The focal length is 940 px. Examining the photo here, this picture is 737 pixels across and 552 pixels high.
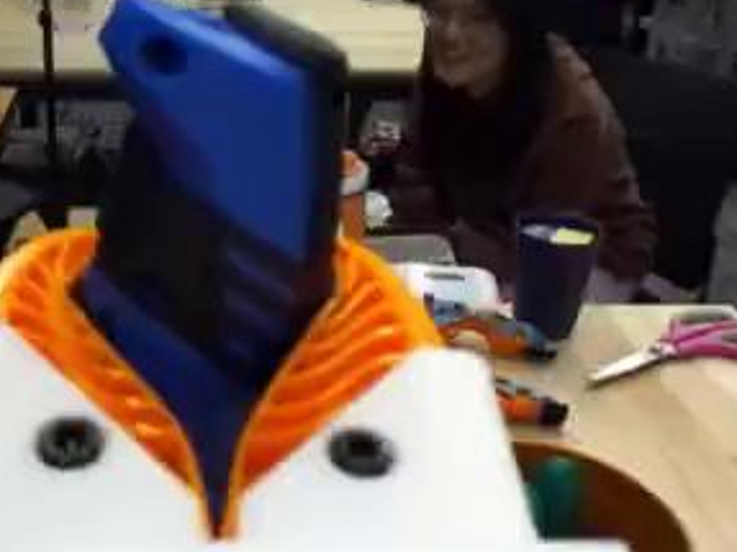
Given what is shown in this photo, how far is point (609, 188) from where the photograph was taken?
1.747m

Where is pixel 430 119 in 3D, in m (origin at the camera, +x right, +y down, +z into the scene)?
(0.112, -0.294, 1.790)

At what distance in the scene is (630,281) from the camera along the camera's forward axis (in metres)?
1.818

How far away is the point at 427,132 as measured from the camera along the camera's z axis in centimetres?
180.0

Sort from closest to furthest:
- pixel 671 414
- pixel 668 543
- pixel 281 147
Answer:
pixel 281 147
pixel 668 543
pixel 671 414

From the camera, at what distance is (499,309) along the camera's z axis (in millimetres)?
964

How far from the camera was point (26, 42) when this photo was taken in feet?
7.153

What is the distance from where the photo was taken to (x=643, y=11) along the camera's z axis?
187.47 inches

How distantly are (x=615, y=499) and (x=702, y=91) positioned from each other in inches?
58.02

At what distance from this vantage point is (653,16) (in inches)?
172.48

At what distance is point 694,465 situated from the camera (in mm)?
811

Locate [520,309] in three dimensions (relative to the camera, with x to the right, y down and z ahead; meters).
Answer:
(0.141, 0.030, 0.950)

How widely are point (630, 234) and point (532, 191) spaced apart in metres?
0.197

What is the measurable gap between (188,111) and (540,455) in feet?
1.576

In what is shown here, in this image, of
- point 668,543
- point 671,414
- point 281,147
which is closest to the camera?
point 281,147

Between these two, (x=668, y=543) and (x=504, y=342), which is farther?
(x=504, y=342)

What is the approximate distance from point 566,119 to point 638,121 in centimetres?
26.1

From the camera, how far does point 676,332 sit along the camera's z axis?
38.73 inches

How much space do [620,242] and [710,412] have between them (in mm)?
929

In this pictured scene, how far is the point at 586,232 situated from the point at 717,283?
2355mm

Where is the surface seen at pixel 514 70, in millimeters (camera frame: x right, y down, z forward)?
(249, -358, 1678)
